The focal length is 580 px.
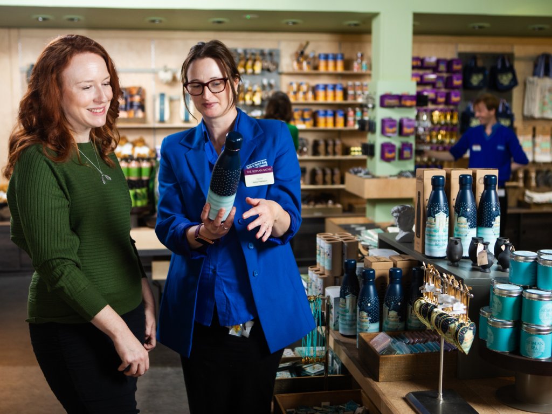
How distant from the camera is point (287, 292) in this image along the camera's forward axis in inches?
70.2

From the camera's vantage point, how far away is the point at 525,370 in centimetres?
172

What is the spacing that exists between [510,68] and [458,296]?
6905mm

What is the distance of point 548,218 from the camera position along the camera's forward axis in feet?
24.6

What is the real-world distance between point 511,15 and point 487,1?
353 mm

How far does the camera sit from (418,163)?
768 cm

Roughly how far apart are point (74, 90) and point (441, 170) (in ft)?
4.75

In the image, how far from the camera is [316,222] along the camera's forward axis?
720 cm

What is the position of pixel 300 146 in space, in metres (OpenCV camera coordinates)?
(0.33, -0.80, 7.77)

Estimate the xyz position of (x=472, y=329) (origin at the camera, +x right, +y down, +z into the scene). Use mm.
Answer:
(560, 348, 1665)

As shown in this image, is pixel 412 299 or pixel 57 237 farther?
pixel 412 299

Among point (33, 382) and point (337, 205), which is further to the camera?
point (337, 205)

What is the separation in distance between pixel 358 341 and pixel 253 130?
0.95 meters

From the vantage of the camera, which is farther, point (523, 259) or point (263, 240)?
point (523, 259)

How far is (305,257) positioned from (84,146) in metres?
5.54

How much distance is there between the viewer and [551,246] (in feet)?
24.1

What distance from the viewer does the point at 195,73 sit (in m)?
1.66

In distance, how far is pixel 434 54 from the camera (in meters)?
8.04

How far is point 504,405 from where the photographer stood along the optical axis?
71.4 inches

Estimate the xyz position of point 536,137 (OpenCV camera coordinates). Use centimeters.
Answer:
(359, -96, 805)

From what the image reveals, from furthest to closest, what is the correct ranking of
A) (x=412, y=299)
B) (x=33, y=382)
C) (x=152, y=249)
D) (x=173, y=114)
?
(x=173, y=114) → (x=152, y=249) → (x=33, y=382) → (x=412, y=299)

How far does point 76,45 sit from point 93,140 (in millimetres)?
293

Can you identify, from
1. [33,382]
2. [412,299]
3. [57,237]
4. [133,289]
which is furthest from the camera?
[33,382]
